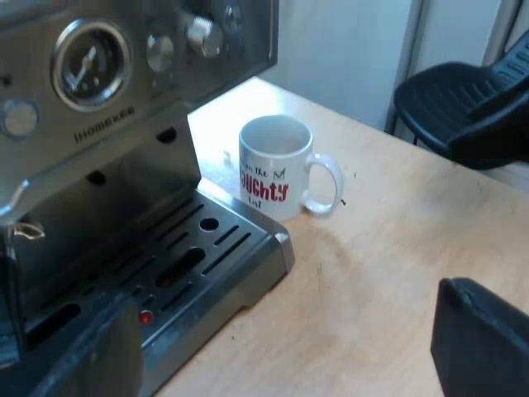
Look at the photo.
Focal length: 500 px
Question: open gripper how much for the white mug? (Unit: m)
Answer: 0.108

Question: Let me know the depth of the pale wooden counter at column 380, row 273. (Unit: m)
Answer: 0.525

